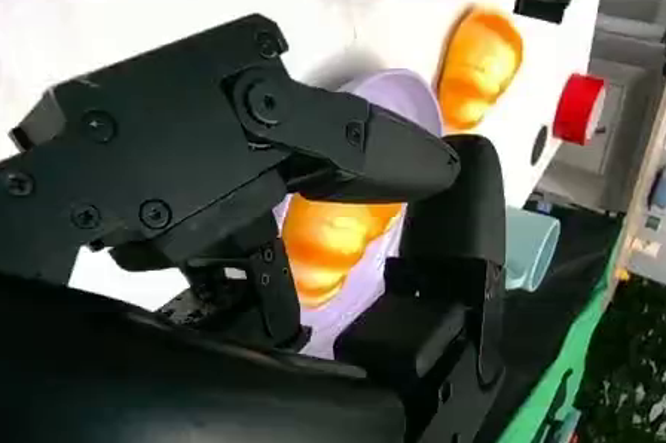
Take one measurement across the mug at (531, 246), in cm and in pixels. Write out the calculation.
Physical size ≈ 7.7 cm
Edges: (529, 292), (534, 213)
Apparent size = √((534 − 529)² + (292 − 213)²) = 79 px
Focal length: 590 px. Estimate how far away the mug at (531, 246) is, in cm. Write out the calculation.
Depth = focal length × physical size ÷ apparent size = 590 × 7.7 ÷ 79 = 57.5 cm
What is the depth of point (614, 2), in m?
2.352
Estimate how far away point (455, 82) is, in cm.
45.1
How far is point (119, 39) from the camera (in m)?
0.205
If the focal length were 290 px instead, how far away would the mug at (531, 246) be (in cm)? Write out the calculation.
Depth = focal length × physical size ÷ apparent size = 290 × 7.7 ÷ 79 = 28.3 cm
